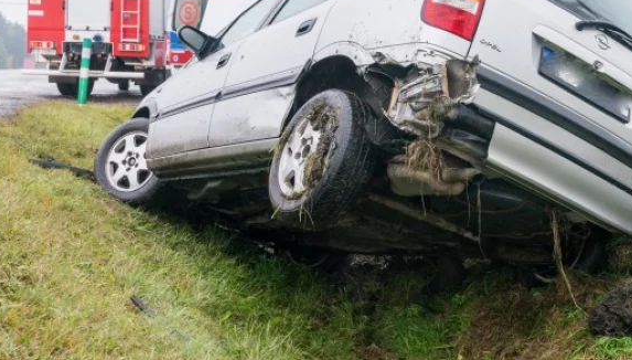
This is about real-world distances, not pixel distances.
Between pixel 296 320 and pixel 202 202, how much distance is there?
3.99 ft

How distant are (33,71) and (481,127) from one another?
16647 millimetres

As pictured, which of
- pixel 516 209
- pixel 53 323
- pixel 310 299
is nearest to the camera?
pixel 53 323

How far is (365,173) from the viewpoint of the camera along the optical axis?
154 inches

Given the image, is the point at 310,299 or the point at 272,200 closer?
the point at 272,200

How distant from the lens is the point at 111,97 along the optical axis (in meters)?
18.3

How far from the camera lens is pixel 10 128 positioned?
8.78 metres

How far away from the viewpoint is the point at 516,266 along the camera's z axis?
5.28 meters

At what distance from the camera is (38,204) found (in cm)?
528

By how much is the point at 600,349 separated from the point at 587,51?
4.66 feet

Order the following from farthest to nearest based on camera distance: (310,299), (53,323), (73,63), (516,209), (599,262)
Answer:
1. (73,63)
2. (310,299)
3. (599,262)
4. (516,209)
5. (53,323)

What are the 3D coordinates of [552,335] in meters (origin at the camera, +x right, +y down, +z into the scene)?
(1.22, 0.80, 4.57)

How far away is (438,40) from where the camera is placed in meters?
3.60

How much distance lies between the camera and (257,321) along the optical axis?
511cm

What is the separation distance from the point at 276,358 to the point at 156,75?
14557 millimetres

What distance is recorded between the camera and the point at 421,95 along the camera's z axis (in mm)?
3598

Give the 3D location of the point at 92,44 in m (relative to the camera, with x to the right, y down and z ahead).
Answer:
(-4.24, -2.58, 17.23)

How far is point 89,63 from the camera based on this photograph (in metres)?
16.9

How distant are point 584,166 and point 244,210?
2.46 m

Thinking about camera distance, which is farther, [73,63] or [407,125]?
[73,63]

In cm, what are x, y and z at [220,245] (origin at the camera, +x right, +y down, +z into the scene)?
(-68, 46, 641)

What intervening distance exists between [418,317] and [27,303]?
2508mm

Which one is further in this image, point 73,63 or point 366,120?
point 73,63
